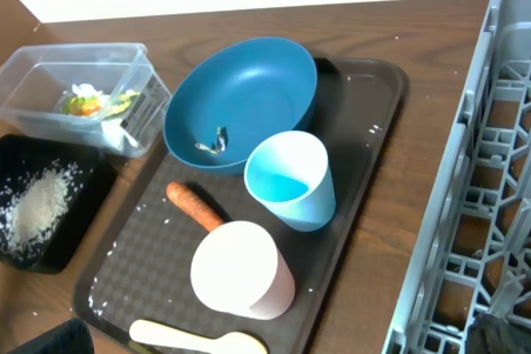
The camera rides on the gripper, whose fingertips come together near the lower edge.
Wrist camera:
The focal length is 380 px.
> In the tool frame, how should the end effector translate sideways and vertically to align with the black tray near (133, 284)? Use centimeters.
The gripper should go 16.5 cm left and 19.2 cm down.
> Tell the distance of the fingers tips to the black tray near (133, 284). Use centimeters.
Roughly 38.9 cm.
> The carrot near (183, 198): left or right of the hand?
Left, judging by the image.
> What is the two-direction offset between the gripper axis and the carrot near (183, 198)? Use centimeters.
The in-plane displacement from the gripper axis to the carrot near (183, 198) amounts to 10.5 cm left and 10.1 cm down.
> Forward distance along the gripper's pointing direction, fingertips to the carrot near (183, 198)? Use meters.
That'd be 0.337 m.
